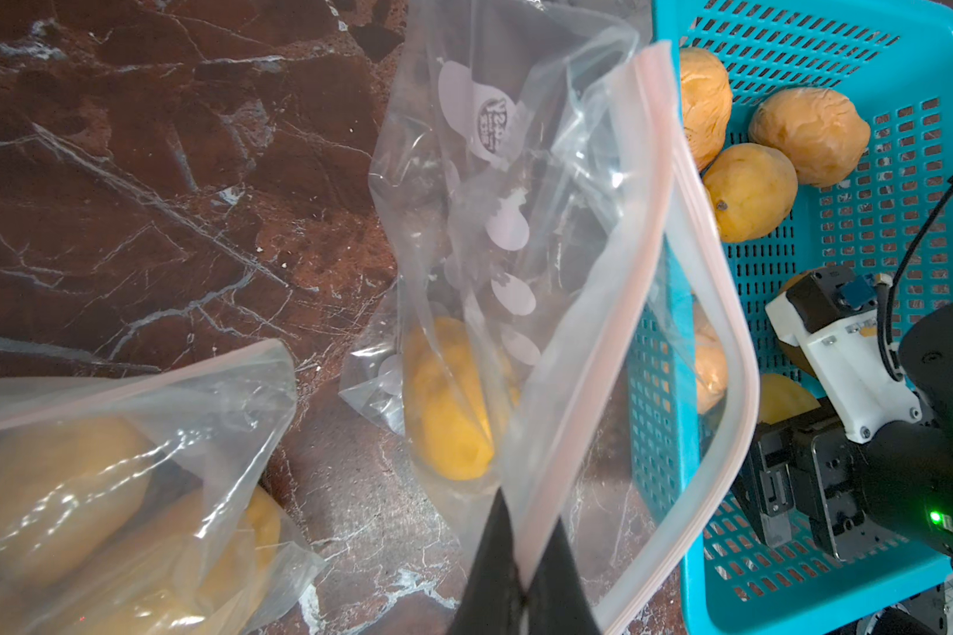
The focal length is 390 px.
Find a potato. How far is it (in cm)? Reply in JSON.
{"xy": [806, 122], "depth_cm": 29.3}
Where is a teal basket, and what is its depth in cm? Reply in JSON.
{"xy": [798, 25], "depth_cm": 25.5}
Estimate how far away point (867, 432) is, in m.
0.219
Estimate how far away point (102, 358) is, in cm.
20.9
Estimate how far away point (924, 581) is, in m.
0.248
